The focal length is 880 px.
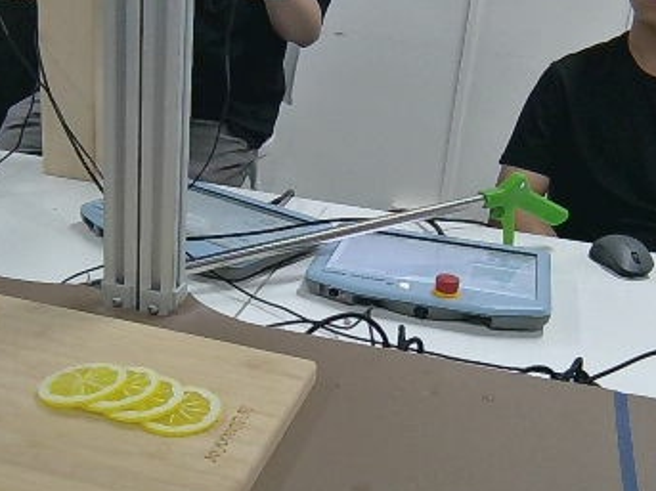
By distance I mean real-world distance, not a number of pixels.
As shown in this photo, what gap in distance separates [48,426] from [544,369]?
437 millimetres

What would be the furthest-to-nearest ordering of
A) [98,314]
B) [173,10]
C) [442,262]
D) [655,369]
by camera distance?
[442,262], [655,369], [98,314], [173,10]

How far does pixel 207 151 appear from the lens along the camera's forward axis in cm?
169.2

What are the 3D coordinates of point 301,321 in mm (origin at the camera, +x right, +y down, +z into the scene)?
(-30, 87, 1000)

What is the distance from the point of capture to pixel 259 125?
5.874ft

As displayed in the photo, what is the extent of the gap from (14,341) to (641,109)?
4.136 ft

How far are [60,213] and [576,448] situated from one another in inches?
34.88

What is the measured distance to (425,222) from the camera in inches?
51.61

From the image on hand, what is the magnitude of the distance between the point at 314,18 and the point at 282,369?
1.20m

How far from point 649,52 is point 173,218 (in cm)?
115.6

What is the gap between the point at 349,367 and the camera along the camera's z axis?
699mm

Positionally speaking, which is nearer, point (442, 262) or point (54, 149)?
point (442, 262)

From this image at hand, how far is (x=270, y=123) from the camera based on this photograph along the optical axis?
1.83m

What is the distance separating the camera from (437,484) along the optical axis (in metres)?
0.56

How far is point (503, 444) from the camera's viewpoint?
61.6 cm

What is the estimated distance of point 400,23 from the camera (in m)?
2.52

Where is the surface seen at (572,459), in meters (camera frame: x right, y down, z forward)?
(0.170, 0.149, 0.605)

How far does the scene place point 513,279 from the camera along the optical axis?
1.11 m

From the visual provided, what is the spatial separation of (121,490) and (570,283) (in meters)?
0.84

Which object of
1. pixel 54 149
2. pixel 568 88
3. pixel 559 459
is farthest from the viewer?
pixel 568 88

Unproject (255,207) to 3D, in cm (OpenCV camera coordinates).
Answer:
(-10.4, -5.4, 127.4)

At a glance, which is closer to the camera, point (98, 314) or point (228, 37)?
point (98, 314)

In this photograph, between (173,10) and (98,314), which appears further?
(98,314)
